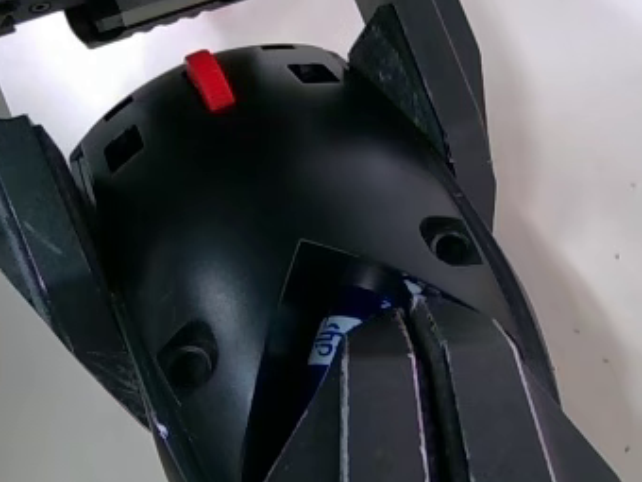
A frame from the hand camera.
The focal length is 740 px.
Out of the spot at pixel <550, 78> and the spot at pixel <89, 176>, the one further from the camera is the spot at pixel <550, 78>.
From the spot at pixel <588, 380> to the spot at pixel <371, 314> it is 4.6 cm.
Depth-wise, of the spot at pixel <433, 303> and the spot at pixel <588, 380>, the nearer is the spot at pixel <433, 303>.
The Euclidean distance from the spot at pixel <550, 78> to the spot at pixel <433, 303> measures 8.3 cm.
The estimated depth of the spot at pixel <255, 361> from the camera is 9.5 cm.
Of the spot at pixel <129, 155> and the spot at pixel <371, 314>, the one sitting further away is the spot at pixel <129, 155>.
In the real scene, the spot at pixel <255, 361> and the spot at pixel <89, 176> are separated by 5.1 cm, point to point.
